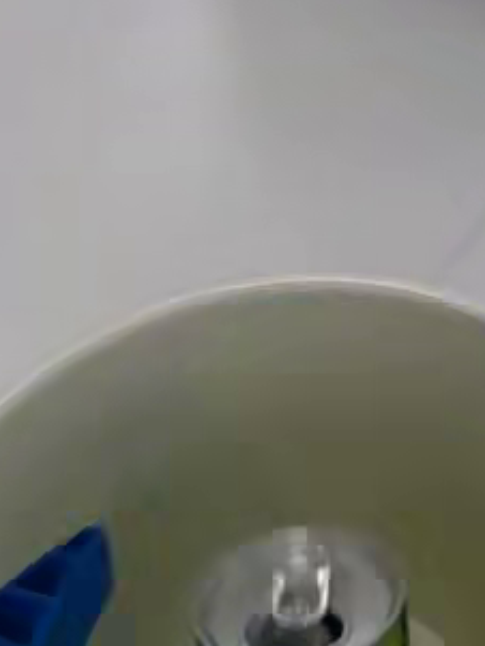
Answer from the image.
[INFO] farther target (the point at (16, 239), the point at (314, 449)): the point at (16, 239)
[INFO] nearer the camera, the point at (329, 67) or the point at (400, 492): the point at (400, 492)
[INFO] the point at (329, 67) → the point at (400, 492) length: 391 millimeters
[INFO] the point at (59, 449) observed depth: 230 millimeters
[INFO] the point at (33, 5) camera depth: 645 millimeters
